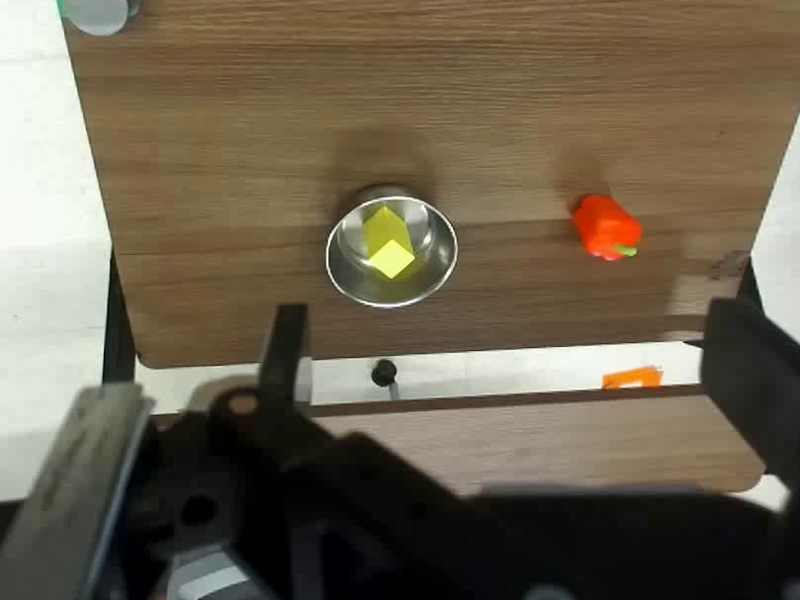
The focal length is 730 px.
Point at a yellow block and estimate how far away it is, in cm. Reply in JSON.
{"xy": [389, 242], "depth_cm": 65.2}
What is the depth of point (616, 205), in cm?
68.4
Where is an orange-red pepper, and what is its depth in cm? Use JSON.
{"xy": [604, 226], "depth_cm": 64.7}
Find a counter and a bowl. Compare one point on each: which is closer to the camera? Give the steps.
Counter: at (438, 72), depth ≈ 61.1 cm
Bowl: at (430, 244), depth ≈ 70.5 cm
Comparison: 61.1 < 70.5
Closer to the camera: counter
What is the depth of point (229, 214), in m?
0.67
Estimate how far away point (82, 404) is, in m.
0.11
